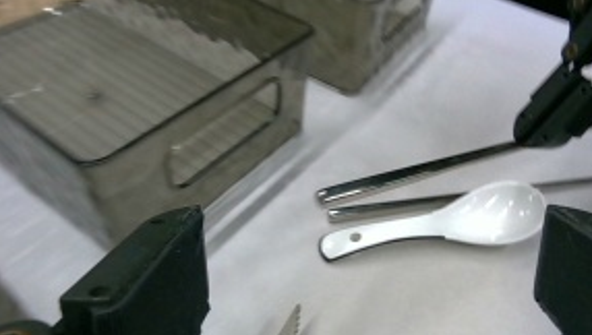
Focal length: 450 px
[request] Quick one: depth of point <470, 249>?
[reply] 0.254 metres
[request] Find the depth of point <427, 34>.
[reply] 0.426 metres
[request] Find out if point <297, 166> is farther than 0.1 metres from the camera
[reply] yes
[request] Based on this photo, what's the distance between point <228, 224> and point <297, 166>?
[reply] 0.062 metres
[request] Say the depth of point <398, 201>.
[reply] 0.273 metres
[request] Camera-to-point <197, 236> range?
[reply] 0.093 metres
